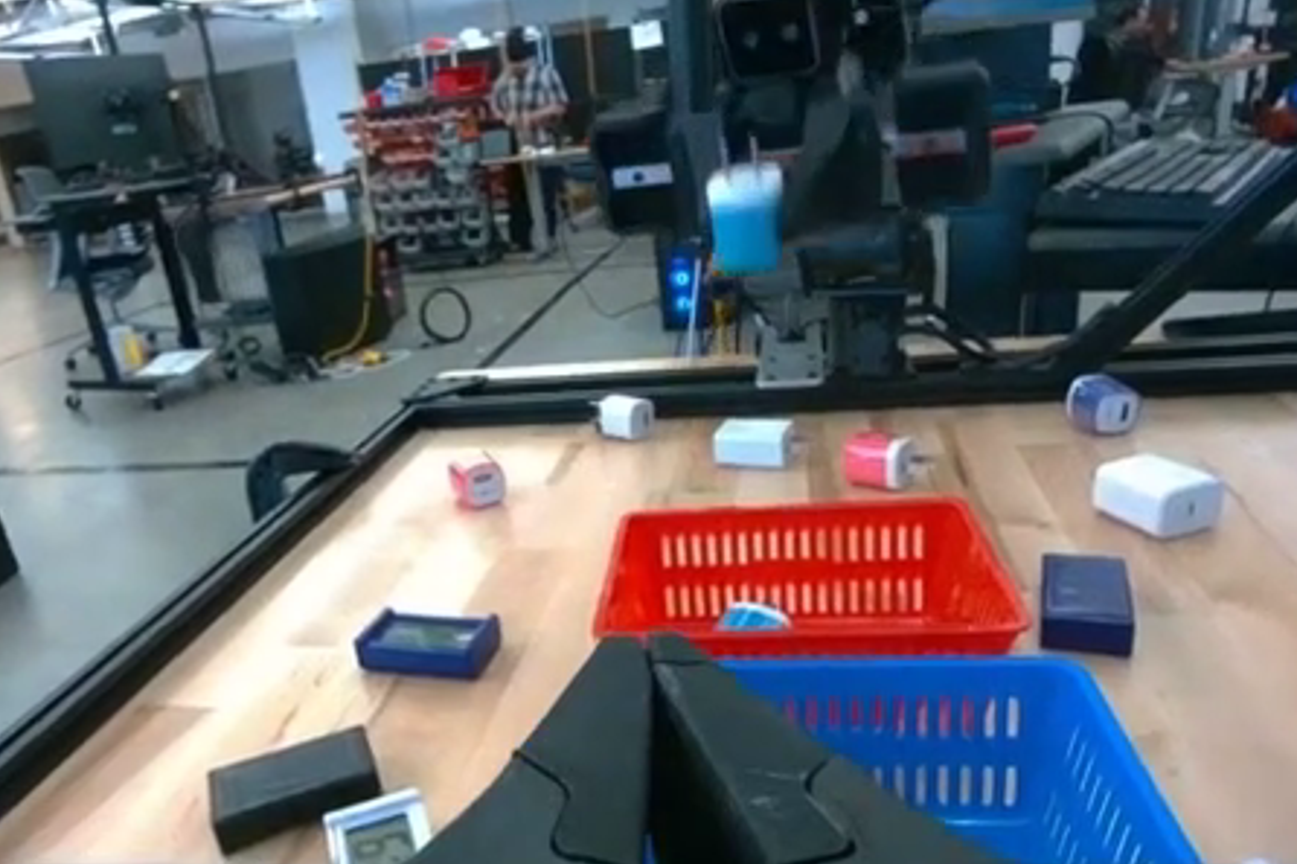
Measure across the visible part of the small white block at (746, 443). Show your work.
Physical size ≈ 5.2 cm
Edges: (713, 443), (792, 443)
Apparent size = 792 − 713 = 79 px
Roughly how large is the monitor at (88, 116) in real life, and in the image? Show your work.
Physical size ≈ 46.4 cm
Edges: (38, 119), (172, 112)
Apparent size = √((172 − 38)² + (119 − 112)²) = 134 px
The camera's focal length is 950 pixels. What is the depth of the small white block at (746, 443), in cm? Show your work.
Distance = focal length × physical size ÷ apparent size = 950 × 5.2 ÷ 79 = 62.5 cm
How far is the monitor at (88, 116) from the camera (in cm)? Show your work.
Distance = focal length × physical size ÷ apparent size = 950 × 46.4 ÷ 134 = 329.0 cm
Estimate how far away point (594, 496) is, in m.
0.624
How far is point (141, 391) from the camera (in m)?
4.127
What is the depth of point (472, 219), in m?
4.921
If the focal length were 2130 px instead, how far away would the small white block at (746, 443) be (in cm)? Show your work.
Distance = focal length × physical size ÷ apparent size = 2130 × 5.2 ÷ 79 = 140.2 cm
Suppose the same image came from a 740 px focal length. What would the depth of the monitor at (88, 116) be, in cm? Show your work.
Distance = focal length × physical size ÷ apparent size = 740 × 46.4 ÷ 134 = 256.2 cm
